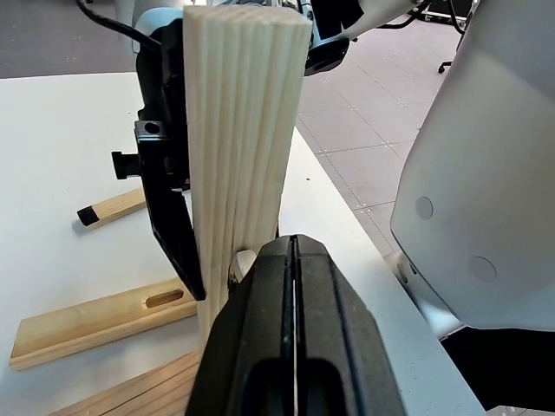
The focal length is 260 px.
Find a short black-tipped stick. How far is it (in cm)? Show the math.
Location: (117, 205)
Opposite edges: (109, 199), (117, 218)
Size in pixels = sqrt((117 - 109)^2 + (218 - 199)^2) = 21 px
Actual size ≈ 2.2 cm
Distance = focal length * actual size / size in pixels = 260 * 2.2 / 21 = 27.2 cm
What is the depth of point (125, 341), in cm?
21.5
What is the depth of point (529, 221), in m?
0.163
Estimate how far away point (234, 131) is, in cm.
9.8
